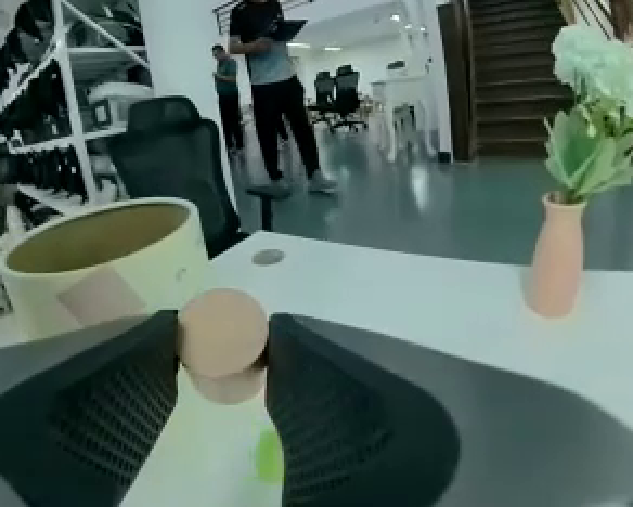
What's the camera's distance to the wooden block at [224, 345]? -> 10.8 cm.
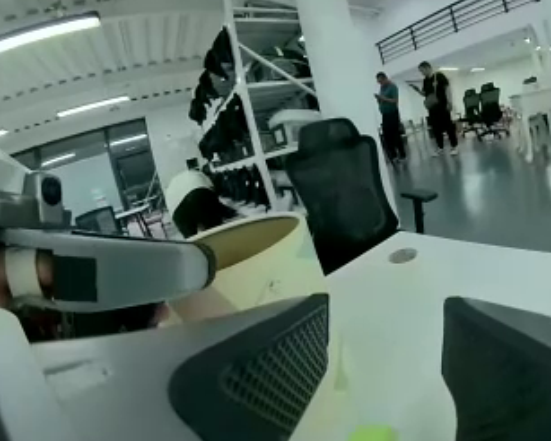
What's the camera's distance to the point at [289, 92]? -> 181.7 cm.
